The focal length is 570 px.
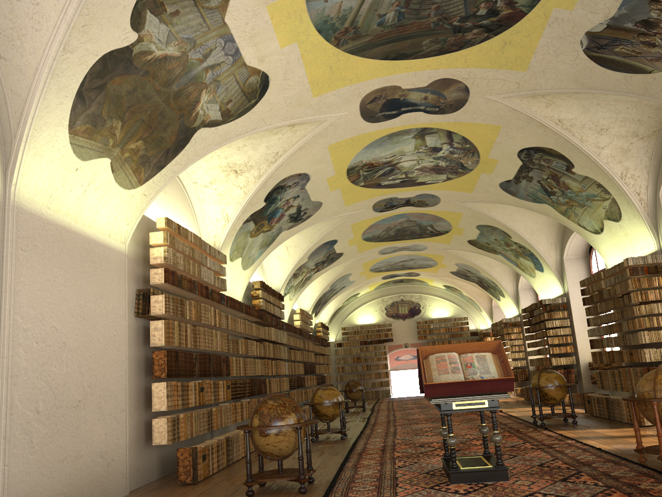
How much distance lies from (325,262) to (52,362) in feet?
59.1

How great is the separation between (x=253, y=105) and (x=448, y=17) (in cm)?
386

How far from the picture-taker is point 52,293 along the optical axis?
7.79 m

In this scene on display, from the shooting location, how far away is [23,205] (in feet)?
24.1

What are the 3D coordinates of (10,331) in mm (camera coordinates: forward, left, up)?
(6827, 3815, -853)

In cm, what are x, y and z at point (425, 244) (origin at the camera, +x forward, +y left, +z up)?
(2733, -448, 72)

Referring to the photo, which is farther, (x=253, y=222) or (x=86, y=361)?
(x=253, y=222)

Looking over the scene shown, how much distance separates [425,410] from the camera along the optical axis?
75.0 feet

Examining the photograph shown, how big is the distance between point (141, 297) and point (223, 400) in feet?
11.9

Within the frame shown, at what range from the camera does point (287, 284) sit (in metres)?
23.0

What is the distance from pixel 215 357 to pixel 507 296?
67.0 feet

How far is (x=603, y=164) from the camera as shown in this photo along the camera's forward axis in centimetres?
1353

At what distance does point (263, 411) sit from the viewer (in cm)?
865

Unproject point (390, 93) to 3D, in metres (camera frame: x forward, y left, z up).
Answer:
(12.33, -1.29, 3.58)

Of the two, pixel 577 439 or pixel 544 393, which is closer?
pixel 577 439

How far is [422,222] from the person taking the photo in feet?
76.2

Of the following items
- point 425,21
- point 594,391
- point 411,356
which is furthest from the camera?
point 411,356

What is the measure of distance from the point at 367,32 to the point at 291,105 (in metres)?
2.29

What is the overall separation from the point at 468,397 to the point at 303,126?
23.9 ft

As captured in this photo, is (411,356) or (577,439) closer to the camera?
(577,439)

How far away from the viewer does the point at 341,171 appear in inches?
633

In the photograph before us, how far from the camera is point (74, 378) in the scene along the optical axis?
8.12 meters

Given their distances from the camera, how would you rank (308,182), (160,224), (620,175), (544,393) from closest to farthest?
(160,224), (620,175), (544,393), (308,182)
